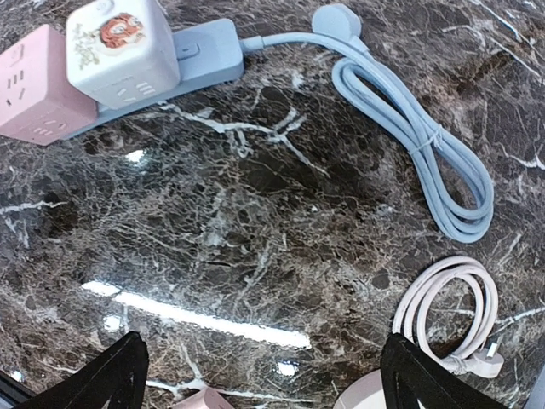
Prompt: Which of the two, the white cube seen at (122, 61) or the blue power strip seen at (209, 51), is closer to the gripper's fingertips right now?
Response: the white cube

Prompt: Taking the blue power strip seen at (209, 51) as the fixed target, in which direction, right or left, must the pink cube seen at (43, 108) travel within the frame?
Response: right

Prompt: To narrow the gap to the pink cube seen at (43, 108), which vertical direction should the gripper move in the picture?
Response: up

